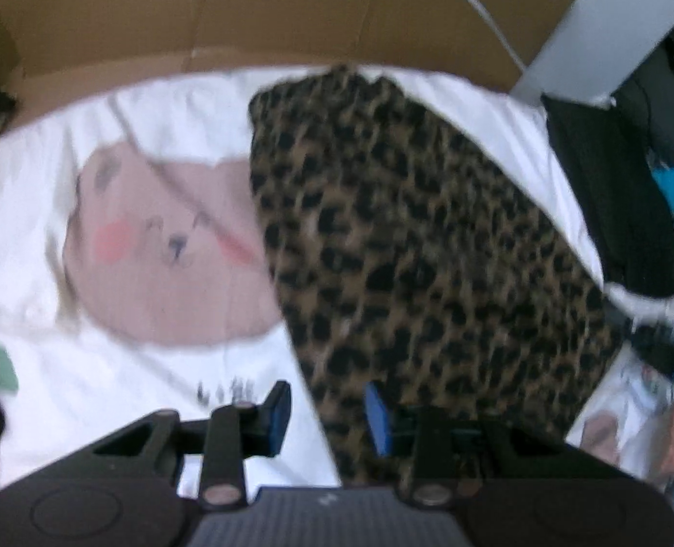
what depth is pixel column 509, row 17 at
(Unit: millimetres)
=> 316 millimetres
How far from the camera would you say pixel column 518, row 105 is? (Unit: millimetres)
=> 407 millimetres
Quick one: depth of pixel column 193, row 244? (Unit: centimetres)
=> 26.1 centimetres
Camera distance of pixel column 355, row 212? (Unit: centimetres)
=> 27.4 centimetres
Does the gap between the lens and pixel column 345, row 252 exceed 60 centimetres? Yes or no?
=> No
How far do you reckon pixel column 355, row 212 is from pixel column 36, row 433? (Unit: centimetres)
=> 30.5 centimetres
